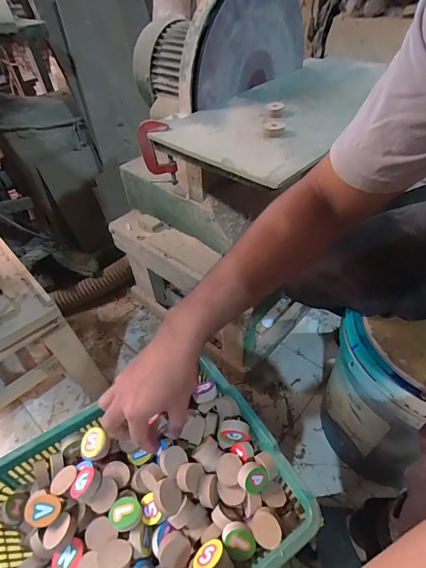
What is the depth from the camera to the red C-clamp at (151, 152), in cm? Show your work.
Edge pixels: (160, 120), (173, 183)
True size across the view ≈ 10.1 cm
Apparent size = √((173 − 160)² + (183 − 120)²) = 64 px
Focal length ≈ 320 px
Distance from the camera = focal length × true size ÷ apparent size = 320 × 10.1 ÷ 64 = 50.5 cm
